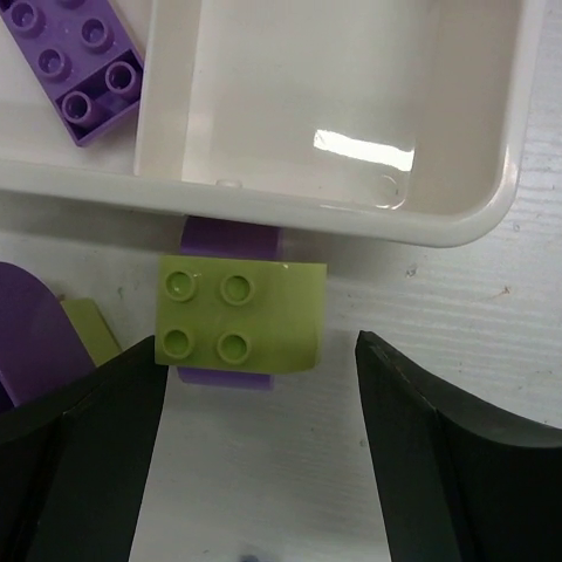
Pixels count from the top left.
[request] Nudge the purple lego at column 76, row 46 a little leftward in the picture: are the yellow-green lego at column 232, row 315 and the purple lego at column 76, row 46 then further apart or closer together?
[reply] Further apart.
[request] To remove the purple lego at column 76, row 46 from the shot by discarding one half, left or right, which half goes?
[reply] Left.
